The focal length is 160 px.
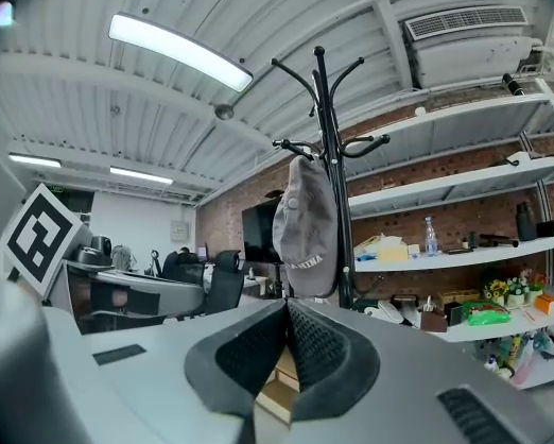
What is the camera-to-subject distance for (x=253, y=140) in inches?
85.60

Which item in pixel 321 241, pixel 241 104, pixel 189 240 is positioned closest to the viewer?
pixel 321 241

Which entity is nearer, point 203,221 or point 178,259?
point 178,259

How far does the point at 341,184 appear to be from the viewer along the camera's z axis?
1.191 ft

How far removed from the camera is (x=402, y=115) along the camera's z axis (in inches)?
47.68

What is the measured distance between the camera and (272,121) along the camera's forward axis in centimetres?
204.1

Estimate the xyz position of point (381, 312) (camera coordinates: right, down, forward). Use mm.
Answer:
(663, 587, 826)

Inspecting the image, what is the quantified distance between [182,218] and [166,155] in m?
2.418

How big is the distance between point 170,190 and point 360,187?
4222 mm

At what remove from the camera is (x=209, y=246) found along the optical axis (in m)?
3.810

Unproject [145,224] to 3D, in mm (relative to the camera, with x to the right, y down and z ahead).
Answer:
(-3637, 65, 3821)

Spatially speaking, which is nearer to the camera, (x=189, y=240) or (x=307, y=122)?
(x=307, y=122)

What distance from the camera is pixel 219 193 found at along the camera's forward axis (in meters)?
3.593

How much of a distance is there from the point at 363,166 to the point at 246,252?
1.681 metres

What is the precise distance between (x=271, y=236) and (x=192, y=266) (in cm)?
137.1

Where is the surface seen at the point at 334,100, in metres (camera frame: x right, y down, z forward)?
(0.688, -1.505, 1.628)

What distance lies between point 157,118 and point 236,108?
1.112 m

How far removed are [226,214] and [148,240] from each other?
8.605 feet

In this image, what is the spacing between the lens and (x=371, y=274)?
1345mm

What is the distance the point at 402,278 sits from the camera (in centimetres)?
114.5

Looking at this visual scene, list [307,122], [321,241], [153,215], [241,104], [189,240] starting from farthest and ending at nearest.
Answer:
[189,240]
[153,215]
[307,122]
[241,104]
[321,241]

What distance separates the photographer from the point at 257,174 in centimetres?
277.2

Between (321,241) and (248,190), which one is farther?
(248,190)
